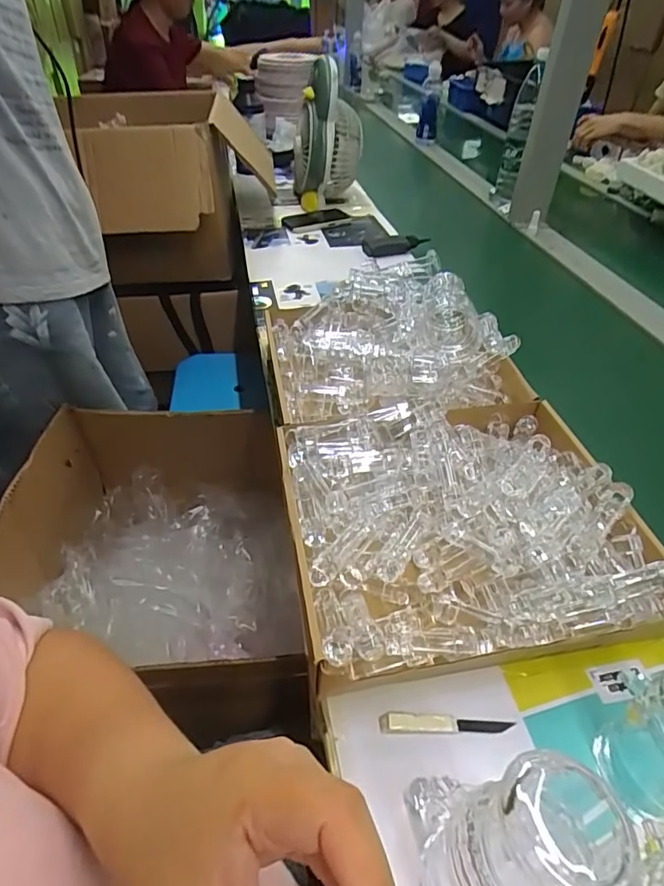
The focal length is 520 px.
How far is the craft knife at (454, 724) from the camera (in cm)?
39.4
